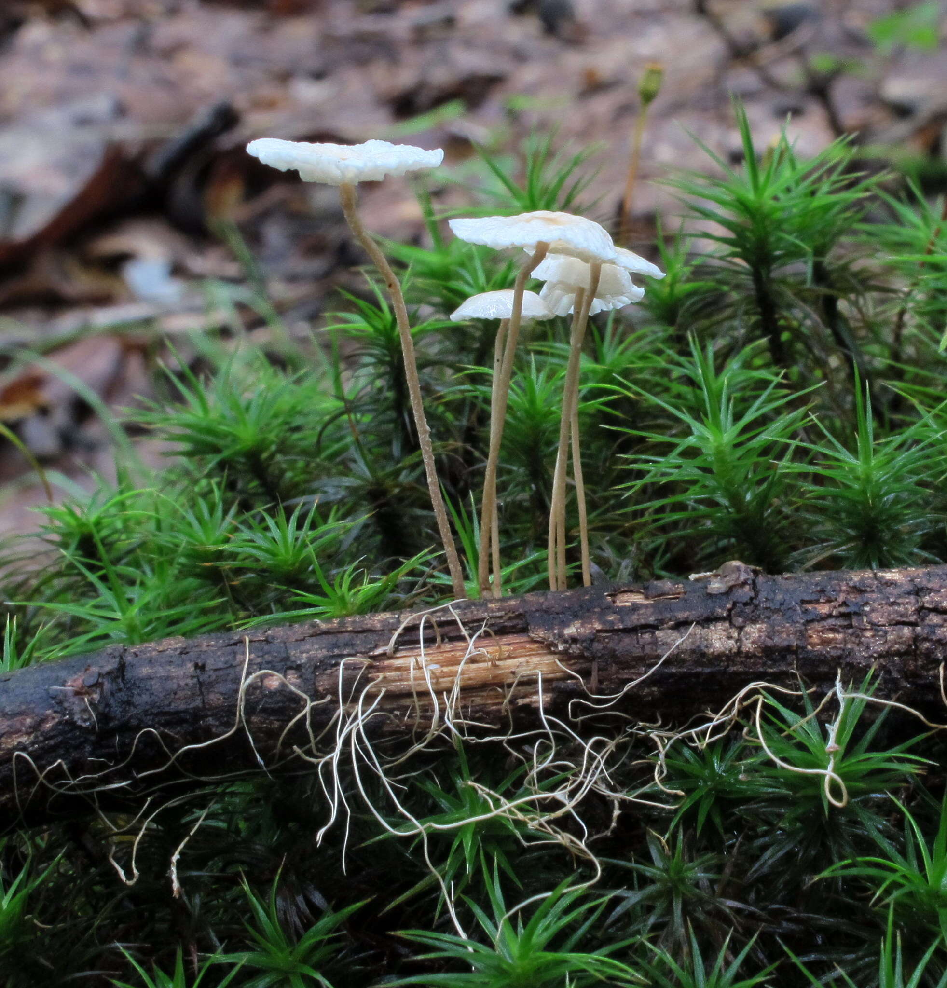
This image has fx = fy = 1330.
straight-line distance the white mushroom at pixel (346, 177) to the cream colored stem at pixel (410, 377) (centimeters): 2.2
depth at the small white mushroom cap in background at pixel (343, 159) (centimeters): 12.0
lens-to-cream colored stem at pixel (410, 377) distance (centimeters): 13.4
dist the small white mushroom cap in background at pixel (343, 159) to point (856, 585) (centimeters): 6.4
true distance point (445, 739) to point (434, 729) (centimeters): 0.4
